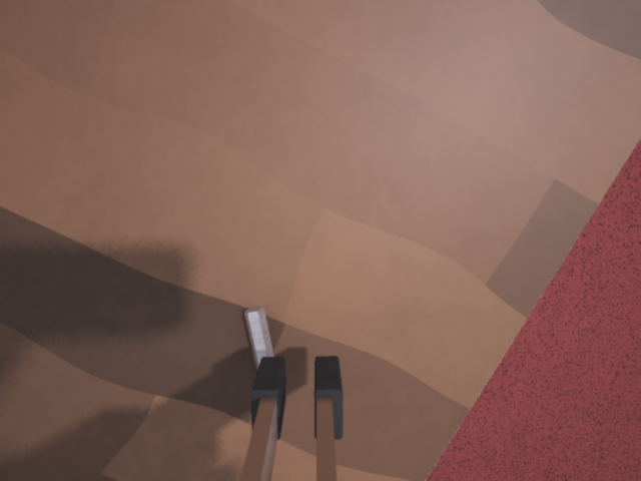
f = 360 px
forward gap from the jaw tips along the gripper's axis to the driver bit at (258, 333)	1.3 cm
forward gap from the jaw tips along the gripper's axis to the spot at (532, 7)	2.1 cm
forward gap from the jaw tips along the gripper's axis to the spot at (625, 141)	2.2 cm
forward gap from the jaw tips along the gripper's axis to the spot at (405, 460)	2.2 cm
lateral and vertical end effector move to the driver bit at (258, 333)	left 1.6 cm, then up 1.0 cm
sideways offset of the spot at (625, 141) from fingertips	right 11.9 cm
